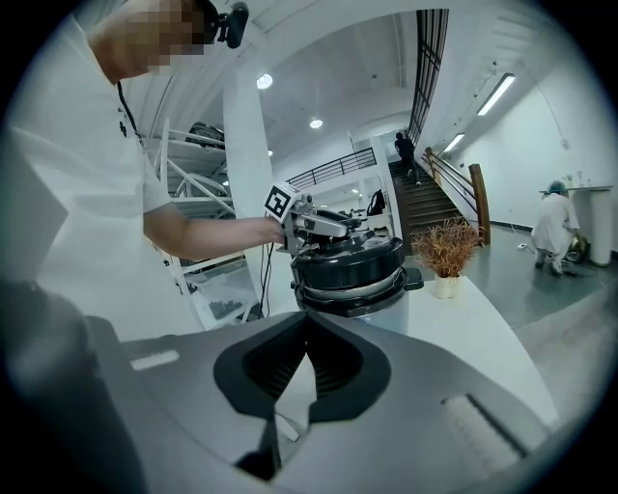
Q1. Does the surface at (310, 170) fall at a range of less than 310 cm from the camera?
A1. No.

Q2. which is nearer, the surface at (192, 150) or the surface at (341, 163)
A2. Looking at the surface at (192, 150) and the surface at (341, 163), the camera sits closer to the surface at (192, 150).

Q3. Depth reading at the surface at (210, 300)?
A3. The surface at (210, 300) is at a depth of 86.4 cm.

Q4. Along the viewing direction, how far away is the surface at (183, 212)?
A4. Relative to the camera, the surface at (183, 212) sits at a depth of 92.9 cm.

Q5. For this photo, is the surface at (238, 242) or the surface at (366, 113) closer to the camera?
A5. Between the surface at (238, 242) and the surface at (366, 113), the lens is nearest to the surface at (238, 242).

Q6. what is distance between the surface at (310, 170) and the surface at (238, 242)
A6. The distance separating the surface at (310, 170) and the surface at (238, 242) is roughly 735.1 cm.

